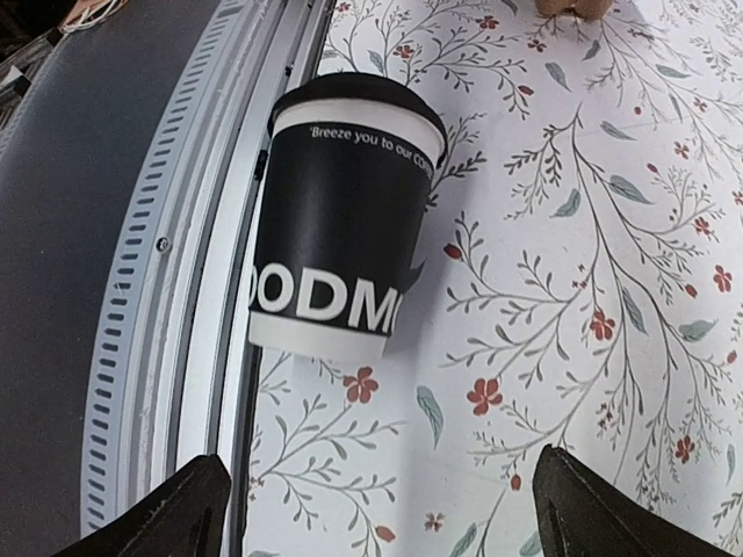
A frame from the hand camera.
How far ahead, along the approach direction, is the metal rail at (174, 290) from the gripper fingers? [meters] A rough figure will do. 0.15 meters
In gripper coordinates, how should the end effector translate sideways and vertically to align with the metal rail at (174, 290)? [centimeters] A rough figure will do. 13 centimeters left / 2 centimeters down
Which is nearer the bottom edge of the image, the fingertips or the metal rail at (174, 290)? the fingertips
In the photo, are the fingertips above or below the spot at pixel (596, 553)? above
